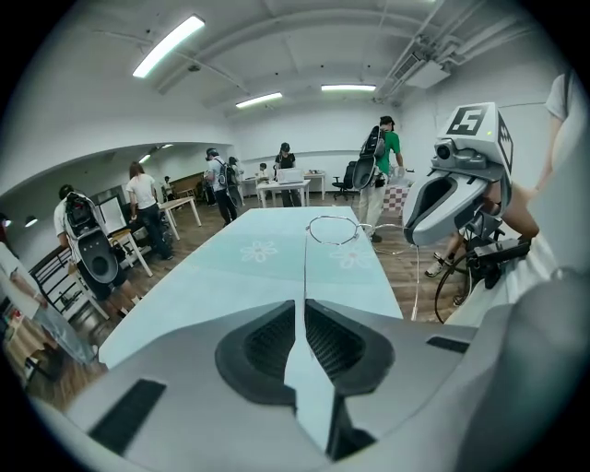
### Measure the straight-line distance from the surface at (307, 118) to the surface at (205, 255). Report lengths in centimeters. Roughly is fine. Digits only.
502

### Can the camera see the round rims right now?
yes

